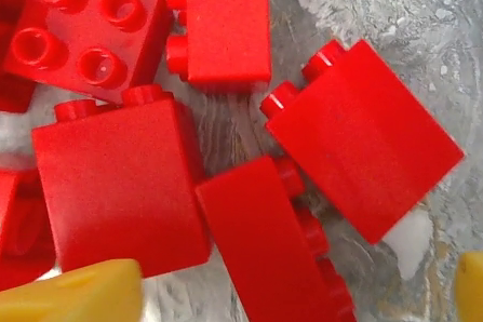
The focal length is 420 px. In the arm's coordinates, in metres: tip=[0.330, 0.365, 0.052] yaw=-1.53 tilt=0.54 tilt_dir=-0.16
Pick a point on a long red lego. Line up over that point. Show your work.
Long red lego: pixel (282, 266)
Going straight down, the gripper lands at: (296, 271)
Offset right in the image: about -0.004 m
Offset up in the image: about 0.002 m
Image right, in the arm's axes = (cos(yaw), sin(yaw)) = (cos(-1.53), sin(-1.53)) = (0.041, -0.999)
Image up, in the arm's axes = (-sin(yaw), cos(yaw)) = (0.999, 0.041)
Move = offset right * image right + offset up * image up = -0.004 * (0.041, -0.999) + 0.002 * (0.999, 0.041) = (0.002, 0.004) m
New position = tip + move = (0.330, 0.365) + (0.002, 0.004) = (0.332, 0.369) m
Length of the move = sqrt(0.002^2 + 0.004^2) = 0.004 m
Lined up before moving (within 0.02 m)? 0.004 < 0.02, so yes
